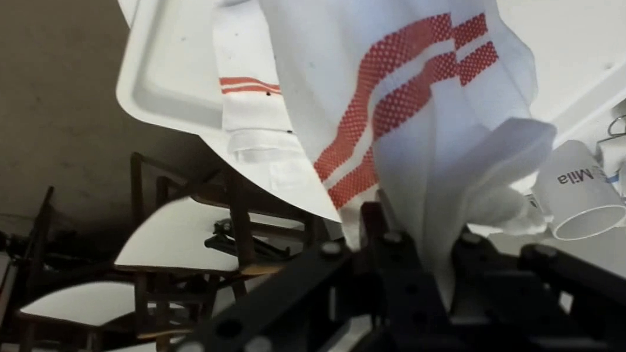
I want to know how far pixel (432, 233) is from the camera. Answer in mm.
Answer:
Roughly 131 mm from the viewpoint.
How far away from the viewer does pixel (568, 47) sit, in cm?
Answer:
The depth is 40.2 cm.
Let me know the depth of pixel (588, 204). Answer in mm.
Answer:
Somewhere near 489 mm.
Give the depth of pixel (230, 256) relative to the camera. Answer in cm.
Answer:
Maybe 129.3 cm.
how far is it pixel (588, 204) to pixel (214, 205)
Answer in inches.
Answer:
About 31.4 in apart.
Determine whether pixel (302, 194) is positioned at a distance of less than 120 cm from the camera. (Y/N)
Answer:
Y.
